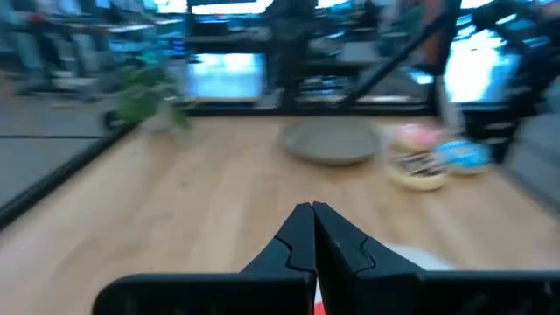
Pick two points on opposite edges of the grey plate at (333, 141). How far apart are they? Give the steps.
Actual size: about 18.2 cm
Edges: (283, 141), (378, 141)
Size in pixels = 378 - 283 = 95 px
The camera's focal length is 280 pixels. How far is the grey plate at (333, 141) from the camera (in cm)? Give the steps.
Depth = focal length * actual size / size in pixels = 280 * 18.2 / 95 = 53.6 cm
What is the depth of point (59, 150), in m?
2.38
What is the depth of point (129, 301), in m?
0.04
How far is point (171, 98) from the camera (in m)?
0.61
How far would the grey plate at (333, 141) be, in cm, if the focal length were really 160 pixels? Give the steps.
Depth = focal length * actual size / size in pixels = 160 * 18.2 / 95 = 30.7 cm
